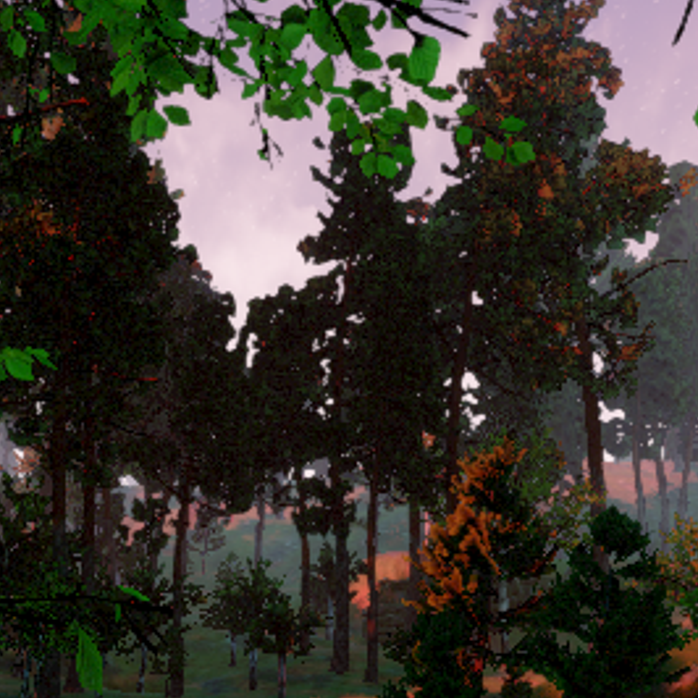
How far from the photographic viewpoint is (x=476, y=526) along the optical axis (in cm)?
2865

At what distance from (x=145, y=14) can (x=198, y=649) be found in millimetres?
57950

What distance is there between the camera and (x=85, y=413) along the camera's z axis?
40.8 meters

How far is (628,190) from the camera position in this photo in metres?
61.8

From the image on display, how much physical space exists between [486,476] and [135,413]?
2443 cm

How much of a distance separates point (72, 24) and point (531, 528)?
70.5 metres

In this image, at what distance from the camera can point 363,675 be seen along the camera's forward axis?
160 feet

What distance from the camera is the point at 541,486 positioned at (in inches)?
2233

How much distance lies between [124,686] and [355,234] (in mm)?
34046

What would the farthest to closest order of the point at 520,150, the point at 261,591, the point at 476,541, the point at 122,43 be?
the point at 261,591 > the point at 476,541 > the point at 122,43 > the point at 520,150

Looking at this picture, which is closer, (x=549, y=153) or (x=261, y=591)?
(x=261, y=591)

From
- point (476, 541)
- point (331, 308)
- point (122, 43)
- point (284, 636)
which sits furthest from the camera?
point (331, 308)

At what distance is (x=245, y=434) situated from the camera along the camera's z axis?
50.7m

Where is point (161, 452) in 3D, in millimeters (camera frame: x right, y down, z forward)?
(-11525, 6524, 50277)

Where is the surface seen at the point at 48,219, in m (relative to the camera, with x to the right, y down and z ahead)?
(-11.65, -4.81, 32.75)

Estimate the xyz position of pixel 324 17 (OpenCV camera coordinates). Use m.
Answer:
(-0.18, -1.98, 5.54)

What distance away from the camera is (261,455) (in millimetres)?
54230

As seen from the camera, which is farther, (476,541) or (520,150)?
(476,541)

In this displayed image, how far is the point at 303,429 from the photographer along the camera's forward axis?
5633 centimetres

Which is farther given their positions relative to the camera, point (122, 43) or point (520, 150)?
point (122, 43)

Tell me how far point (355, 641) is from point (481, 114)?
4206 cm

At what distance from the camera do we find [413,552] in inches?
2445

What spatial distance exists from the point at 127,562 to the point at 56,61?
66079 millimetres
